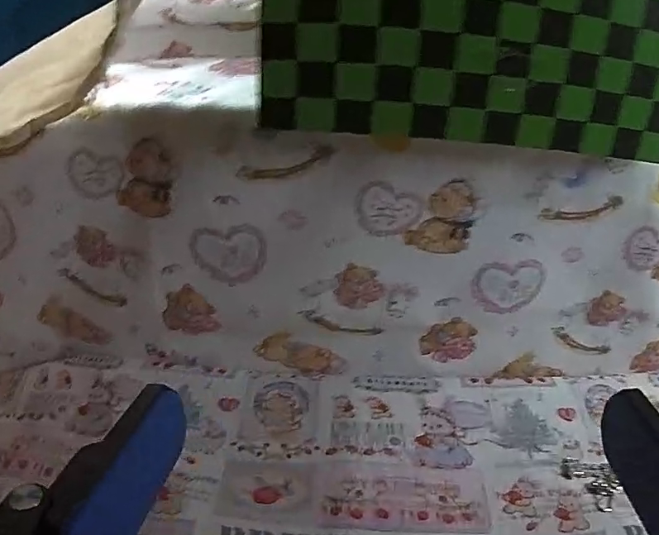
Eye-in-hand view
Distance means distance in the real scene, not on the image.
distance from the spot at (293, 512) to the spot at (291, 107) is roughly 15.8 cm
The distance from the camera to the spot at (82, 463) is 8.0 cm.
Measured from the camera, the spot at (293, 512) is 19.4 cm away.
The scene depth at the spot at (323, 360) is 26.2 cm.
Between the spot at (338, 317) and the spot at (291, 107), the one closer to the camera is the spot at (291, 107).
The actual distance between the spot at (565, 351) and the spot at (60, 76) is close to 28.8 cm.
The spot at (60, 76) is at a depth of 18.5 cm.
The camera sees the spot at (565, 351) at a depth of 25.8 cm.
